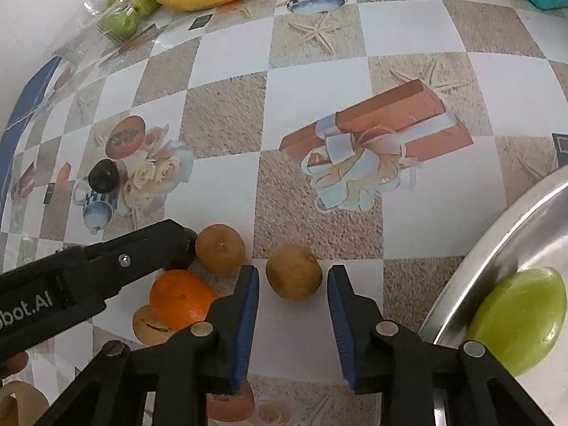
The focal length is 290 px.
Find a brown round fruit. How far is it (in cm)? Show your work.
Pixel: (293, 271)
Edge pixels: (277, 248), (310, 296)
Size in pixels = √((310 - 277)² + (296 - 248)²) = 58 px
Actual size ≈ 2.6 cm
Depth = focal length · actual size / size in pixels = 290 · 2.6 / 58 = 13.0 cm
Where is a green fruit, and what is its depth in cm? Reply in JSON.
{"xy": [519, 312], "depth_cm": 7.8}
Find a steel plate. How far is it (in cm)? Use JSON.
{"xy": [482, 252], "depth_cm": 8.9}
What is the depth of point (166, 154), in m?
0.195
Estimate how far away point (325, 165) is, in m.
0.154
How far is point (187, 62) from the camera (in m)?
0.220
